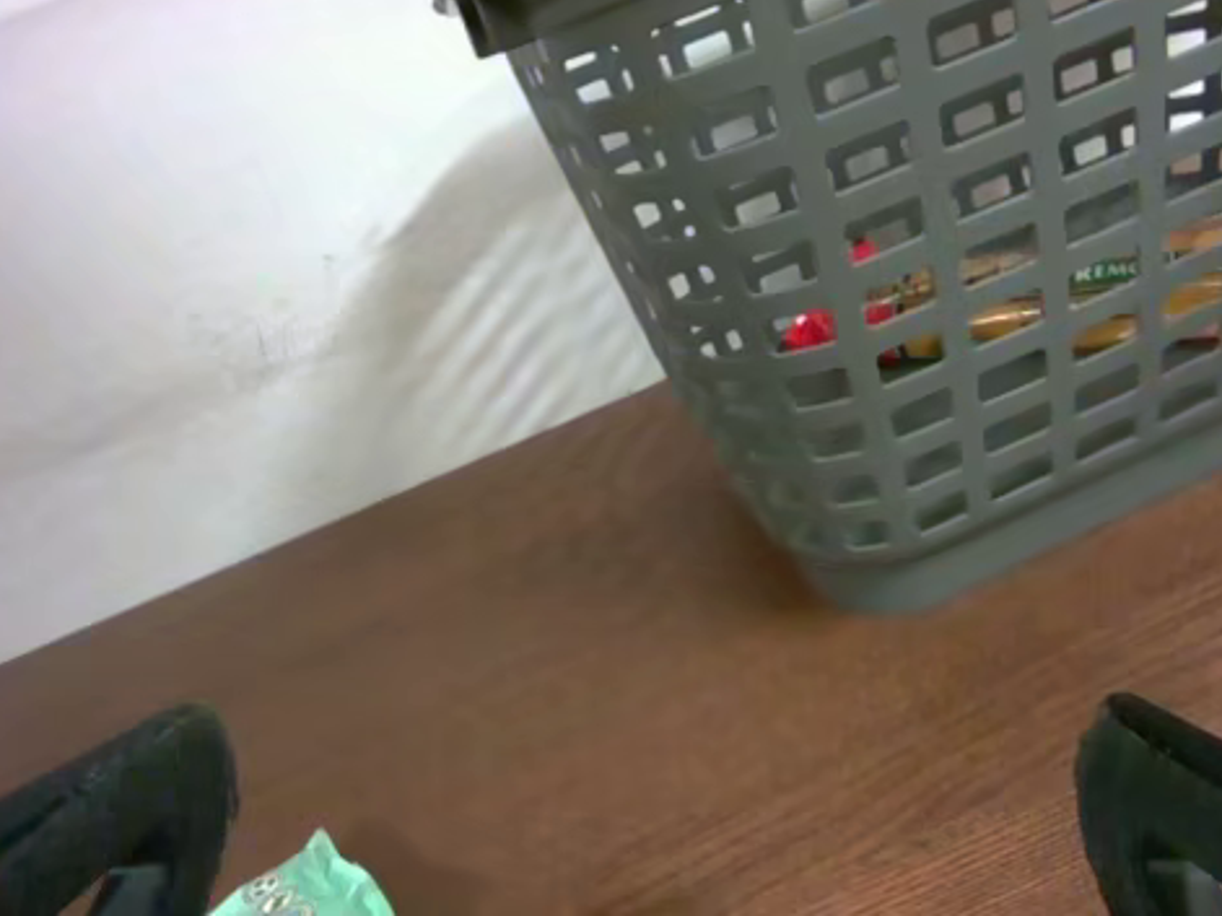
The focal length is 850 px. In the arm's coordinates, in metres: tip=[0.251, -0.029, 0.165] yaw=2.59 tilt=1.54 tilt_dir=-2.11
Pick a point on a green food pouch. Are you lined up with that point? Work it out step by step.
Green food pouch: at (317, 878)
Going straight down, the gripper lands: below the picture
Gap right in the picture ≈ -0.194 m
Gap up in the picture ≈ 0.130 m
Picture right, in the arm's axes = (cos(yaw), sin(yaw)) = (cos(2.59), sin(2.59)) = (-0.852, 0.524)
Picture up, in the arm's axes = (-sin(yaw), cos(yaw)) = (-0.524, -0.852)
Move = gap right × picture right + gap up × picture up = -0.194 × (-0.852, 0.524) + 0.130 × (-0.524, -0.852) = (0.097, -0.212) m
Target = tip + move = (0.251, -0.029) + (0.097, -0.212) = (0.348, -0.241) m
Distance to move = √(0.097² + (-0.212)²) = 0.233 m
Lined up (within 0.02 m)? 0.233 ≥ 0.02, so no
